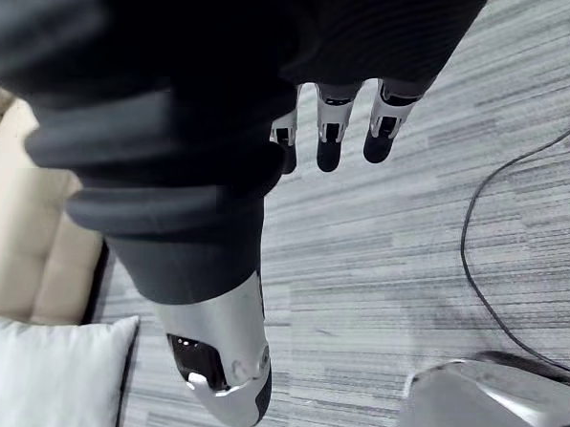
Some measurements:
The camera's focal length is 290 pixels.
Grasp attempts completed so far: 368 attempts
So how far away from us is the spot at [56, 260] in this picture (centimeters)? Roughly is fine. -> About 102 cm from the camera.
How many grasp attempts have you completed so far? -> I have completed 368 grasp attempts so far.
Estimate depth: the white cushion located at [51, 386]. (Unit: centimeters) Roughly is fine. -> The depth is 79 cm.
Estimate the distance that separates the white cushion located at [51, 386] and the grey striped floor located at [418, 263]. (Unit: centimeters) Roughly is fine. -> It comes to 103 cm.
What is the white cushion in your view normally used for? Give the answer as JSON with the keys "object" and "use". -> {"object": "white cushion", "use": "resting or leaning on comfortably"}
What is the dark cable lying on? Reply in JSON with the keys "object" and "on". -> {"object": "dark cable", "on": "grey floor"}
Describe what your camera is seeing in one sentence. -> Black and silver robotic fingers hang over a grey streaked floor, with a dark cable and a white object on the right and a beige padded seat with a white cushion on the left.
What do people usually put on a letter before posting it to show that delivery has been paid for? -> A postage stamp
